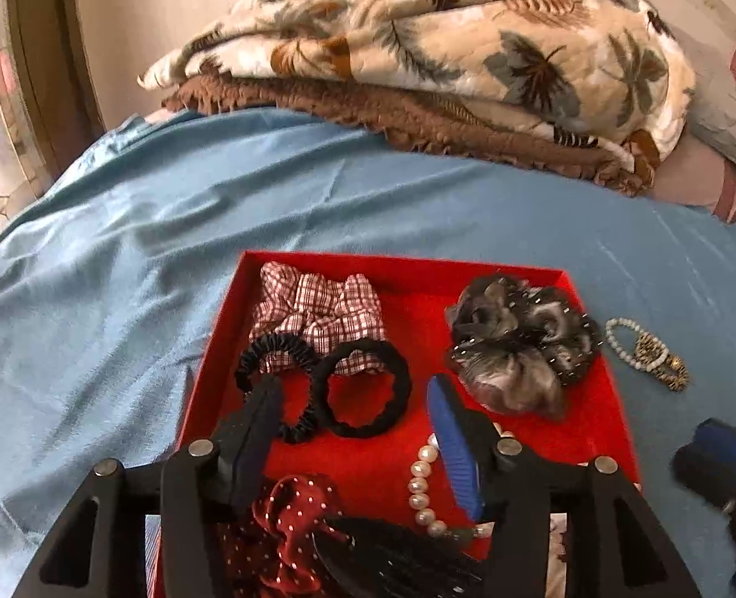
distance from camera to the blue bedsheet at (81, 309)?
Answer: Roughly 22.3 cm from the viewpoint.
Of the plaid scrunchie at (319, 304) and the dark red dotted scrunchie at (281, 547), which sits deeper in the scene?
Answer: I think the plaid scrunchie.
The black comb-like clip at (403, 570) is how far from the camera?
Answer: 10.4 cm.
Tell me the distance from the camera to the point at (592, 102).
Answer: The camera is 33.2 cm from the point at (592, 102).
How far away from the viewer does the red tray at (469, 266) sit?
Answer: Approximately 22.7 cm.
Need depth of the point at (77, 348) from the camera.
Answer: The depth is 19.8 cm.
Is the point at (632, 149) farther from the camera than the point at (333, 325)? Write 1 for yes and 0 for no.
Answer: 1
